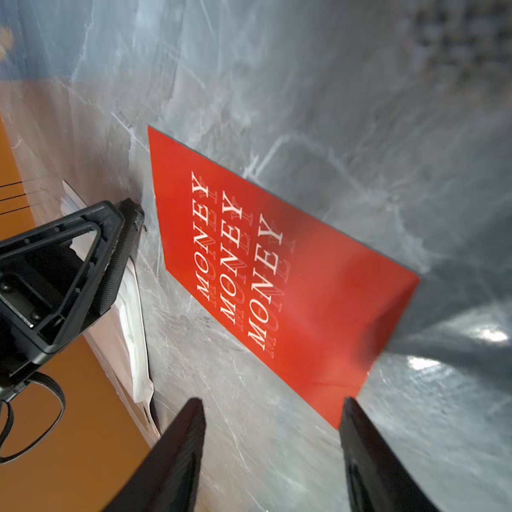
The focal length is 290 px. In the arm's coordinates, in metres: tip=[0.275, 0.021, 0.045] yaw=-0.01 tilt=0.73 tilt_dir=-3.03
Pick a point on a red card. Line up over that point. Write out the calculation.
Red card: at (309, 295)
Spot straight below the gripper: (332, 345)
Offset right in the picture ≈ -0.013 m
Offset up in the picture ≈ 0.018 m
Picture right, in the arm's axes = (cos(yaw), sin(yaw)) = (cos(-0.01), sin(-0.01)) = (1.000, -0.010)
Picture up, in the arm's axes = (-sin(yaw), cos(yaw)) = (0.010, 1.000)
Move = offset right × picture right + offset up × picture up = -0.013 × (1.000, -0.010) + 0.018 × (0.010, 1.000) = (-0.013, 0.018) m
Target = tip + move = (0.275, 0.021) + (-0.013, 0.018) = (0.262, 0.039) m
Distance to move = √((-0.013)² + 0.018²) = 0.022 m
Lined up before the move (within 0.02 m)? 0.022 ≥ 0.02, so no
